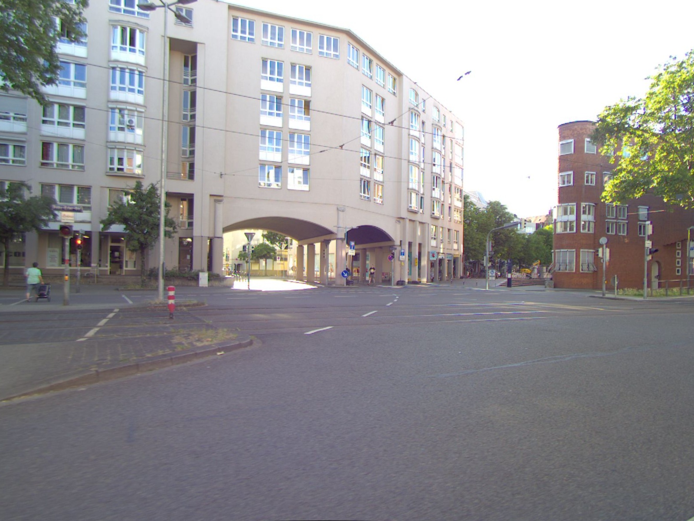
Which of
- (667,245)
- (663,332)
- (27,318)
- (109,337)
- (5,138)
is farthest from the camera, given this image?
(667,245)

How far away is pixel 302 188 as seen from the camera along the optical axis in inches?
1361

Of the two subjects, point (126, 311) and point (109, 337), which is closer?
point (109, 337)

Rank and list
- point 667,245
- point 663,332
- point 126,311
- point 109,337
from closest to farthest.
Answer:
point 109,337, point 663,332, point 126,311, point 667,245

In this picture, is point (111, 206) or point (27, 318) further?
point (111, 206)

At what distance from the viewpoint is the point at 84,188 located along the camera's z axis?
2861cm

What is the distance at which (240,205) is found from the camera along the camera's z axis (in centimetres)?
3270

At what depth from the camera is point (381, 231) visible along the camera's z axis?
43.7 m

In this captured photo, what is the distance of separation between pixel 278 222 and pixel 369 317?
3062 cm

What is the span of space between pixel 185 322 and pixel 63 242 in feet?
106

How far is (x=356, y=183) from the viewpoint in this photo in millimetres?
37925

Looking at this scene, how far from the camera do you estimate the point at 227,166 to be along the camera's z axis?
3231 centimetres

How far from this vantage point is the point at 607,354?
7.40 m

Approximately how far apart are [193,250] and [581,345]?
27767 millimetres

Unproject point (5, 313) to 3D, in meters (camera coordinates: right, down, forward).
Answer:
(-8.64, 1.28, 10.37)

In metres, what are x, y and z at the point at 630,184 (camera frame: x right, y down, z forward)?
(20.63, -5.33, 32.22)

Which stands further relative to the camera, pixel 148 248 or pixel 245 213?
pixel 245 213

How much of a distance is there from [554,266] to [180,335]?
49.4 meters

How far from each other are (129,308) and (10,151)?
75.7 feet

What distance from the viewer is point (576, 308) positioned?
53.1ft

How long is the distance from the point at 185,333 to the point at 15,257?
29593mm

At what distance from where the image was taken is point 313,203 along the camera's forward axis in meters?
34.9

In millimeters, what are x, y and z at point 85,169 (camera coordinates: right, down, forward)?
(-17841, -5973, 28291)
